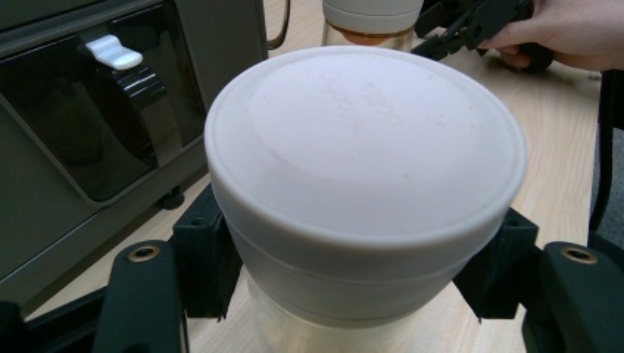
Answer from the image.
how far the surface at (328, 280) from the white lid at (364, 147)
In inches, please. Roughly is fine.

1 inch

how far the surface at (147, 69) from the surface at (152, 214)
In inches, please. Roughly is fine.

4 inches

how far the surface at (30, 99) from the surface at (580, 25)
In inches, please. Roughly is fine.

14 inches

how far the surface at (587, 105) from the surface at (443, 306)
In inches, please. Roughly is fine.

10 inches

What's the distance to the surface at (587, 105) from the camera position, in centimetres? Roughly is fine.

29 centimetres

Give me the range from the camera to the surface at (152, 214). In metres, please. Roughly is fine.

0.20 metres

